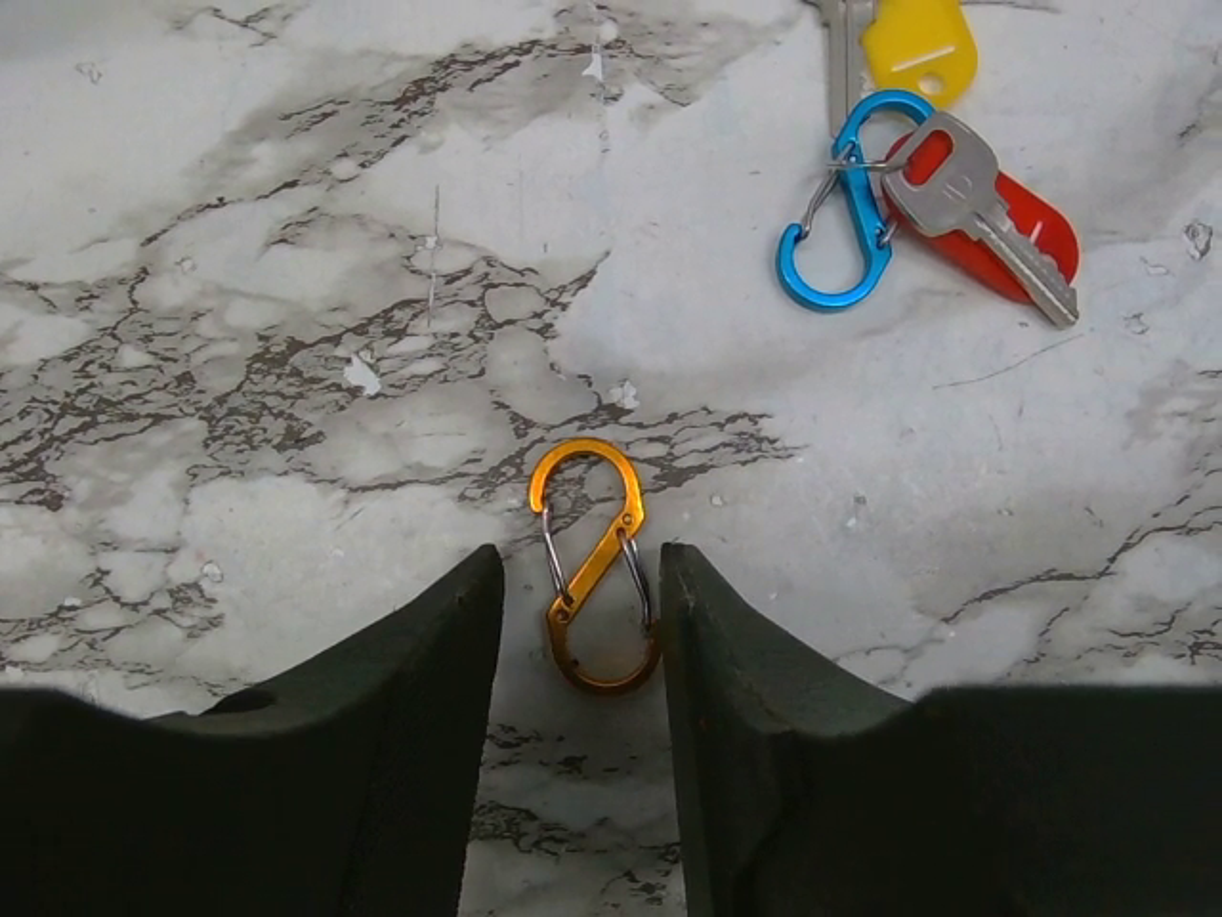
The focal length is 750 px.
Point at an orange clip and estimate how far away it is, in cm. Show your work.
Location: (617, 543)
Endpoints: (577, 440), (613, 694)
Apparent size = sqrt((613 - 577)^2 + (694 - 440)^2) = 257 px
Physical size ≈ 5.1 cm
Depth = focal length * physical size / apparent size = 750 * 5.1 / 257 = 14.9 cm
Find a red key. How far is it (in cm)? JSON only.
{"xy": [1033, 214], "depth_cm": 15.9}
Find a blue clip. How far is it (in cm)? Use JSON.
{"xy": [850, 170], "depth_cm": 15.8}
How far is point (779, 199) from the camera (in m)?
0.16
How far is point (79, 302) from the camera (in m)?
0.16
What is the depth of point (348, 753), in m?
0.06
